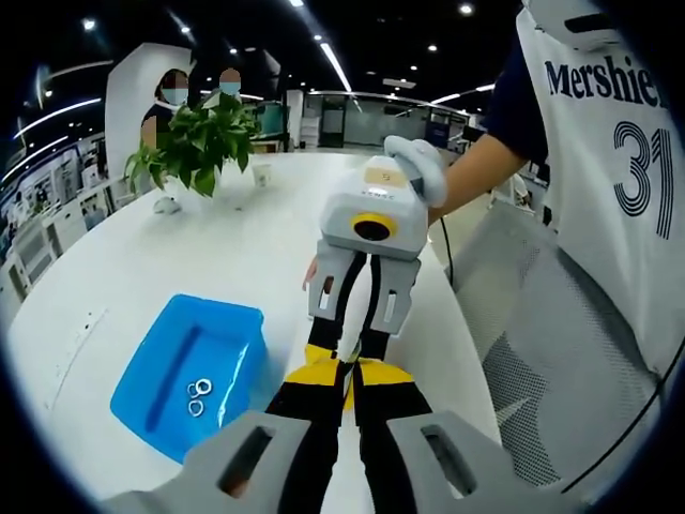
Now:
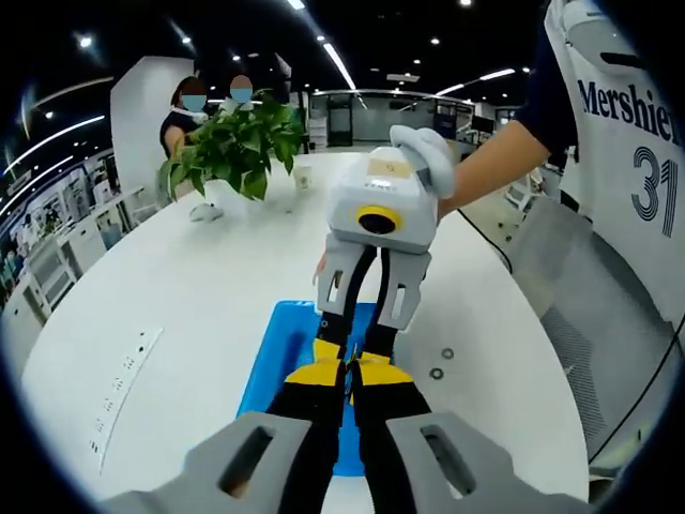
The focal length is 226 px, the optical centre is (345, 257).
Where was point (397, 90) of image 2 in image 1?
[392, 95]
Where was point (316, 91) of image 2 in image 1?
[311, 90]
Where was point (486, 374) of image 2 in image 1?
hidden
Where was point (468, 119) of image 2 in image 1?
[460, 129]
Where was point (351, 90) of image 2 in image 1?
[347, 92]
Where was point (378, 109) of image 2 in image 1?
[372, 113]
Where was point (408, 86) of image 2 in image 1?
[403, 92]
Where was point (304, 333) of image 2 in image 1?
[200, 328]
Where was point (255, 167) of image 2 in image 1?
[205, 165]
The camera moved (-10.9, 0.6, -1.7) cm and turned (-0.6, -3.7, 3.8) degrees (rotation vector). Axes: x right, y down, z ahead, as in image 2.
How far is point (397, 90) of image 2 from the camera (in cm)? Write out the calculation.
Match in image 1: (392, 95)
Lens distortion: too large to triangulate
Depth: about 477.3 cm
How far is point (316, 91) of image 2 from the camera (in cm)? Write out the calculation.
Match in image 1: (311, 90)
Lens distortion: too large to triangulate
Depth: about 504.1 cm
